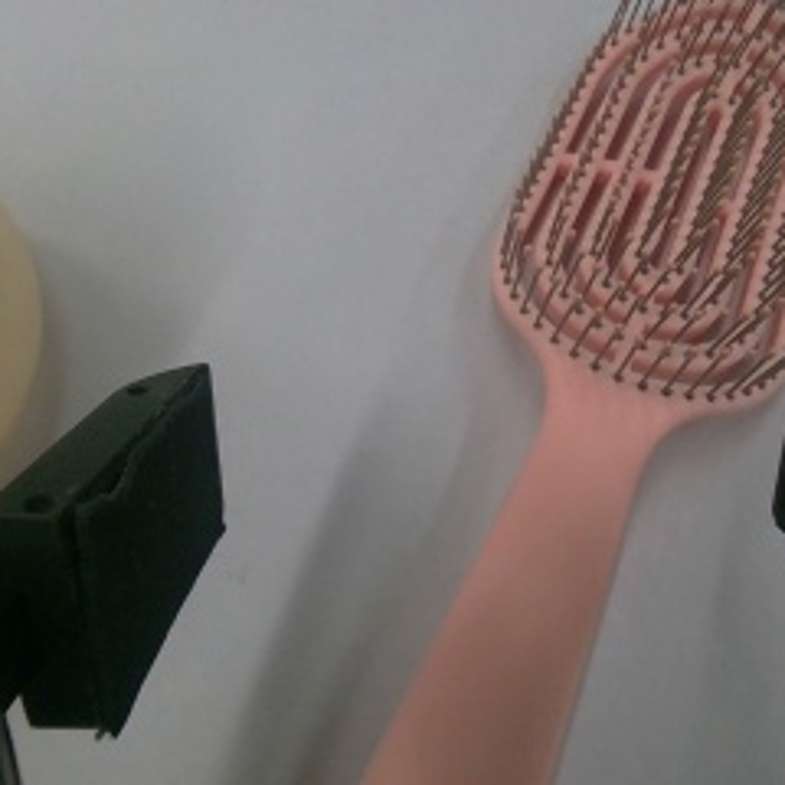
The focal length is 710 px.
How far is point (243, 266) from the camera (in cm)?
17.2
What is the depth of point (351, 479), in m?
0.154
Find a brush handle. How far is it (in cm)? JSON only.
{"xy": [475, 731], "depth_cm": 11.5}
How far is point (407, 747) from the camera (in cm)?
11.5
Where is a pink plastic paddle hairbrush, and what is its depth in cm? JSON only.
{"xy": [672, 246], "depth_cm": 16.1}
